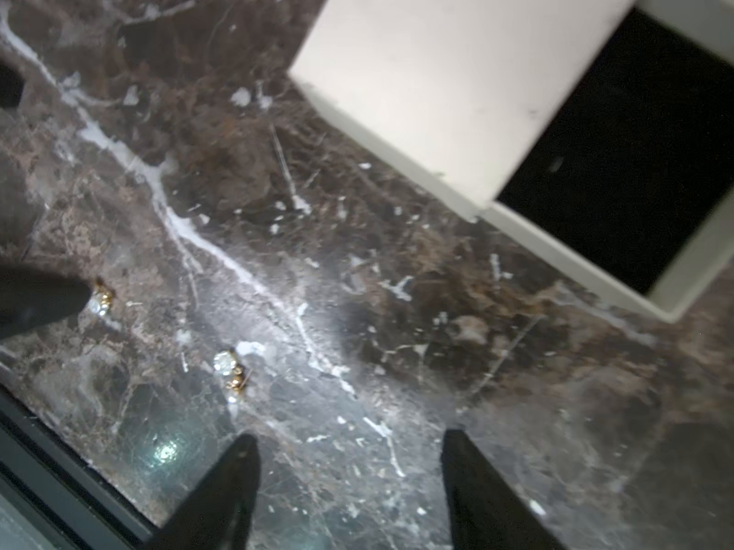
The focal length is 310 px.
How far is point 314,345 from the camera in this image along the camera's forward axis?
5.86 inches

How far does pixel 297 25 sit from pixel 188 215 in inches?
3.90

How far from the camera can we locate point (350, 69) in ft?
0.33

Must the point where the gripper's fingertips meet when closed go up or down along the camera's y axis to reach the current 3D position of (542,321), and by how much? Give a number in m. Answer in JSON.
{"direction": "up", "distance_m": 0.032}

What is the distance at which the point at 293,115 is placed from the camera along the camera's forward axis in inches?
5.56

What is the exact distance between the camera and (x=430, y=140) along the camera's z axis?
97mm

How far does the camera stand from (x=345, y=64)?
10.0 centimetres

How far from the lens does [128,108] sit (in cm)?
15.4

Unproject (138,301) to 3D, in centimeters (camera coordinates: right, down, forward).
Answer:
(-12.6, 1.4, 16.3)

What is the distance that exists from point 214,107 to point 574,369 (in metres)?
0.20

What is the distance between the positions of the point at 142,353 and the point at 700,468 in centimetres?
26.1

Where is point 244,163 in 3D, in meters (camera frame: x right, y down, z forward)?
(-0.060, -0.051, 0.147)

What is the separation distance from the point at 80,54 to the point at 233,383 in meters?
0.18

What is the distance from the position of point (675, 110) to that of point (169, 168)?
0.713ft

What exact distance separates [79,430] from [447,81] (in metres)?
0.26

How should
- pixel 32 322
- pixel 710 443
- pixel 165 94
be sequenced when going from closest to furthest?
pixel 32 322 < pixel 710 443 < pixel 165 94

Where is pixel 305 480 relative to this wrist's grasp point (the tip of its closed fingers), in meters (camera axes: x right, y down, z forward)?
(-0.027, 0.048, 0.061)

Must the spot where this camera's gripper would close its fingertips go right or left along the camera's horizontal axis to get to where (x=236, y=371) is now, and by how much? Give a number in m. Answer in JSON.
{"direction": "left", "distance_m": 0.062}

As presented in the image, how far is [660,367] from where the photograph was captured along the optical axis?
5.01 inches

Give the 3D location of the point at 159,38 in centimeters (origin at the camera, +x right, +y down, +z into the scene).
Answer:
(-10.4, -11.1, 14.8)

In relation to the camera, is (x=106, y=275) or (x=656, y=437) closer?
(x=656, y=437)

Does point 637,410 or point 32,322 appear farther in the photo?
point 637,410

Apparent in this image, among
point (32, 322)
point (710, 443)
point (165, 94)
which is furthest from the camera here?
point (165, 94)

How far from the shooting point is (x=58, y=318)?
9.4 centimetres

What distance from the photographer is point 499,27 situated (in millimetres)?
92

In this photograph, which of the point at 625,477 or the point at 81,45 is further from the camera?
the point at 81,45

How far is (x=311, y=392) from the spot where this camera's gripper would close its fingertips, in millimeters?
61
